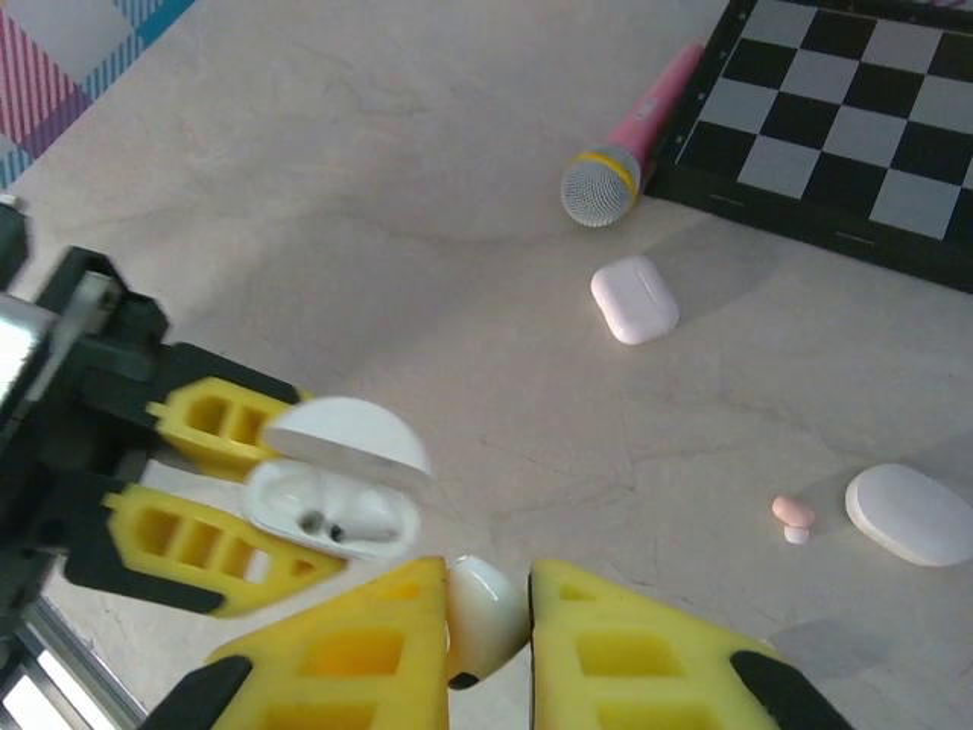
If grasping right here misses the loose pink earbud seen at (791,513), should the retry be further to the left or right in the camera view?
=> right
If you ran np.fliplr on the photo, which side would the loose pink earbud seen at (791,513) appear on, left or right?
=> left
